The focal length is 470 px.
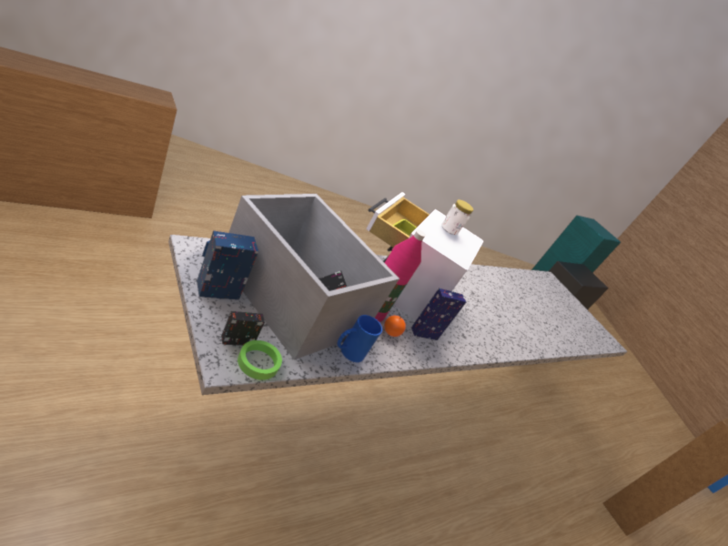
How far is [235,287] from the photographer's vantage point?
1193mm

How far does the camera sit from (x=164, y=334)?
2051mm

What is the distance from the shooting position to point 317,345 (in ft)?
3.880

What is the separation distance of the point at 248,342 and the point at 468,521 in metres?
1.462

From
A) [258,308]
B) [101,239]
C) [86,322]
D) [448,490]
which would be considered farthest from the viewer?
[101,239]

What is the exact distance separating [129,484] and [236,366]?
83.0cm

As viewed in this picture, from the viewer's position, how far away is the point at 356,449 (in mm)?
2034

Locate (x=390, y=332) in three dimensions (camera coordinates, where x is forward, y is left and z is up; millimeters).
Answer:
(1368, -78, -174)

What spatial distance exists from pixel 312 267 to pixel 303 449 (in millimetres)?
893

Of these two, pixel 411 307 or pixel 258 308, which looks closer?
pixel 258 308

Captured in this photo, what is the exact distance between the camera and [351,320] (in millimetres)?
1217

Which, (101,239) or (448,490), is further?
(101,239)

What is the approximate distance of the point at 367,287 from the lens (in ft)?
3.727

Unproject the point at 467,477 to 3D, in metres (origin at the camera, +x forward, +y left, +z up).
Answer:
(2.186, -0.482, -0.954)

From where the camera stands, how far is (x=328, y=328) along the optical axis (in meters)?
1.157

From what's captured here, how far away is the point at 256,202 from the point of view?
1.232 m

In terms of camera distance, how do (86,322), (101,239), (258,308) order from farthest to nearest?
(101,239) > (86,322) > (258,308)

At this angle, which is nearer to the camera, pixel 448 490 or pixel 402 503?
pixel 402 503

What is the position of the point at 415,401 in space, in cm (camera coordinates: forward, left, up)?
(241.8, -26.6, -66.5)

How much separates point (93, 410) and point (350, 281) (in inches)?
42.92

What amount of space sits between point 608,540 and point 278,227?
7.287ft

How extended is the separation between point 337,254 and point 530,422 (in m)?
1.931

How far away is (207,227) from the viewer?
9.076 ft
